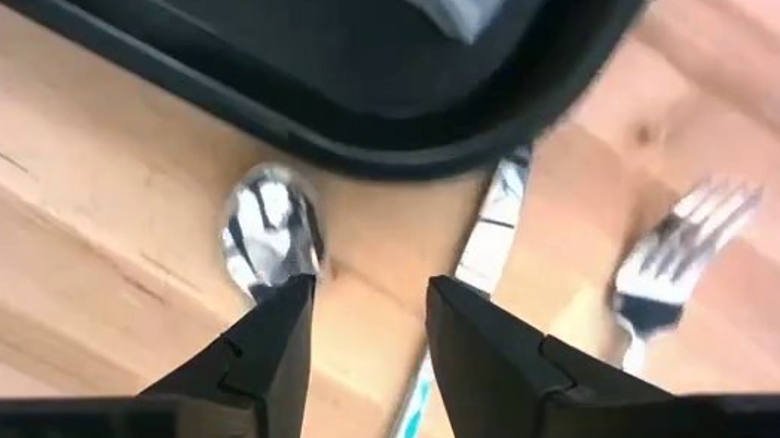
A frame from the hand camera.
the fork near [685, 244] lateral offset from the fingertips: right: 4.8 inches
required lateral move for the knife near [499, 207]: right
L/R offset from the fingertips to the spoon near [272, 236]: left: 1.2 inches
the fork near [685, 244] forward offset from fingertips along the approach axis: 2.7 inches
